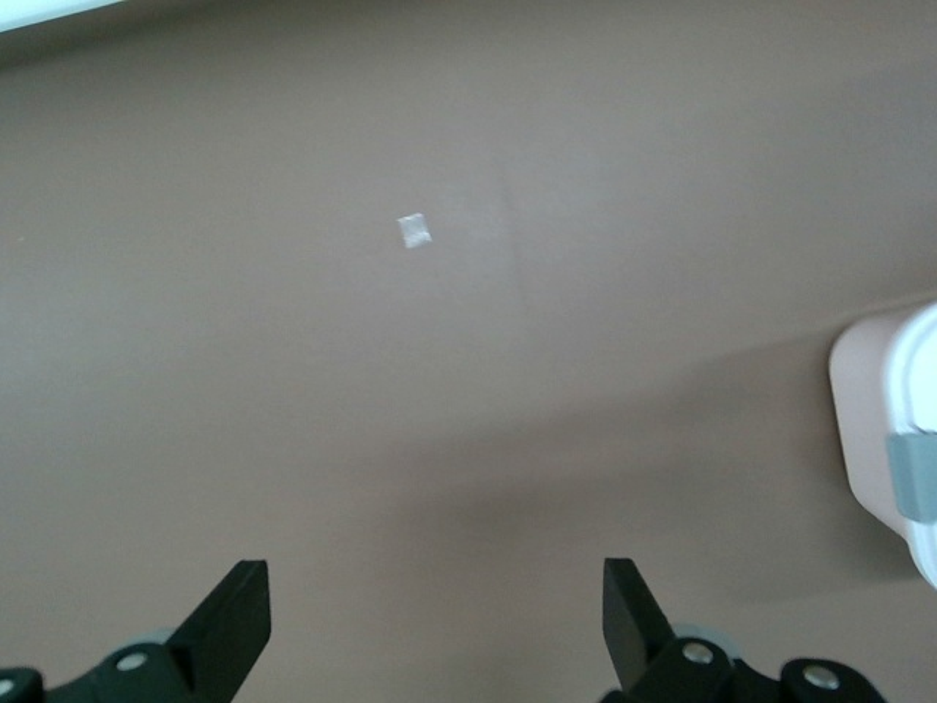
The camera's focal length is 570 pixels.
**Question:** To measure how far the grey clip is from the gripper, holding the tape's zero end at the grey clip, which way would the tape run as seen from the camera, right or left?
**Answer:** Left

**Question:** Where should a text box go to avoid covering the grey clip, right or left?
**Answer:** Left

